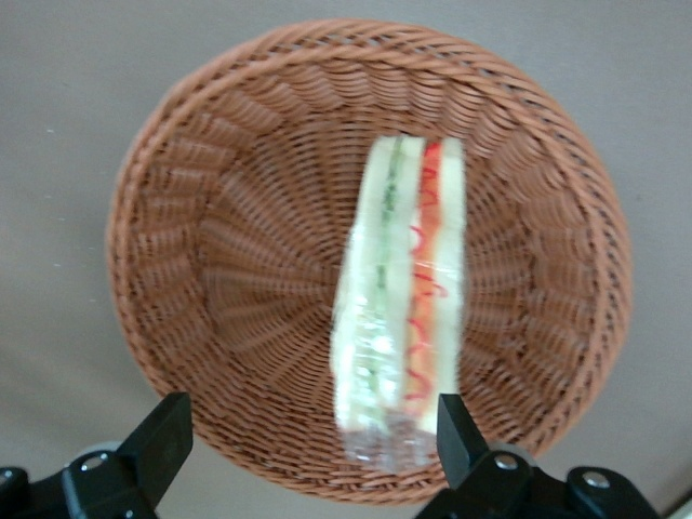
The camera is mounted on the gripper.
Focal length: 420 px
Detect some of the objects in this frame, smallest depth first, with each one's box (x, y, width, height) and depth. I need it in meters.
1. plastic wrapped sandwich: [331, 136, 134, 337], 0.184 m
2. brown wicker basket: [108, 19, 522, 485], 0.266 m

